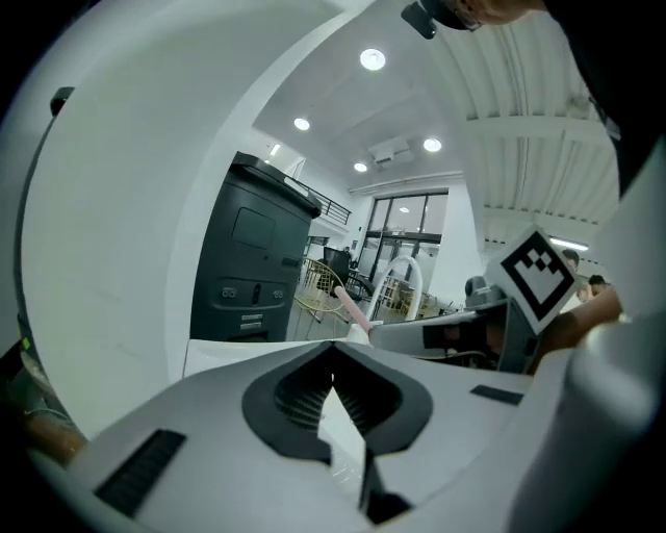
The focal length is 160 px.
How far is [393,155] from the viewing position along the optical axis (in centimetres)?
450.3

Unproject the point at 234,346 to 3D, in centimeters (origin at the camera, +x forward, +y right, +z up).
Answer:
(31.1, -22.8, -18.9)

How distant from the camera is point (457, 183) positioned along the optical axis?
401.9 cm

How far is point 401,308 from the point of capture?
12.600 ft

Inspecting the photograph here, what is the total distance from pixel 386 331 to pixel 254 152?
6630mm

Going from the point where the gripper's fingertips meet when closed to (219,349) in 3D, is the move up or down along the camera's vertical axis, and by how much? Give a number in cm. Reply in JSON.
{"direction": "down", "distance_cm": 13.4}

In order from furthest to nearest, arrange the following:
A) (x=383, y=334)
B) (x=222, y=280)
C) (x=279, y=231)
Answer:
(x=279, y=231)
(x=222, y=280)
(x=383, y=334)

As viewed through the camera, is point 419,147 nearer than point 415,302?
No

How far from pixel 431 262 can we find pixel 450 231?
1173 millimetres

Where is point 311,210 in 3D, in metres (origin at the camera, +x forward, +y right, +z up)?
(0.744, -0.100, 0.271)

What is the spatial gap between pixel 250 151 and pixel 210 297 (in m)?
6.249

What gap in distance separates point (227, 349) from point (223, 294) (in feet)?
0.864

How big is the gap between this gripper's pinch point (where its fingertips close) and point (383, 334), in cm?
5.4

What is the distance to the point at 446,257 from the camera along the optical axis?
405.5 cm

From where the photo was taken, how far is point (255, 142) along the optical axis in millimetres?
4347

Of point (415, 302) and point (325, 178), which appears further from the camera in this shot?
point (325, 178)

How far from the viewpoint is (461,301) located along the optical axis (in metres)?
3.546

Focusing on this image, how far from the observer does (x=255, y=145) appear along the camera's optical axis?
441.4 centimetres

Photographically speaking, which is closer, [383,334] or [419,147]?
[383,334]

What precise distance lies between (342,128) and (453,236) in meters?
4.881

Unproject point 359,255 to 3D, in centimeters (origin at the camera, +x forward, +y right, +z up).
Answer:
(663.3, 117.5, 43.9)

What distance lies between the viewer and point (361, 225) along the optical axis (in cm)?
672.4

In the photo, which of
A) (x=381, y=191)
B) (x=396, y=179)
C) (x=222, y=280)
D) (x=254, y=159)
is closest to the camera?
(x=254, y=159)

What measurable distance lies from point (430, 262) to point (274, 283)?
537.1 cm

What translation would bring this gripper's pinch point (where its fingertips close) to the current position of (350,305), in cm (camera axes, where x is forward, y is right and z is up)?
(7.1, 1.3, 0.6)

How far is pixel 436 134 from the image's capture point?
322.1cm

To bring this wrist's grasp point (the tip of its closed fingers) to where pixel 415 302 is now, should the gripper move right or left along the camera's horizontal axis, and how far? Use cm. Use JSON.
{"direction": "right", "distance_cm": 15.5}
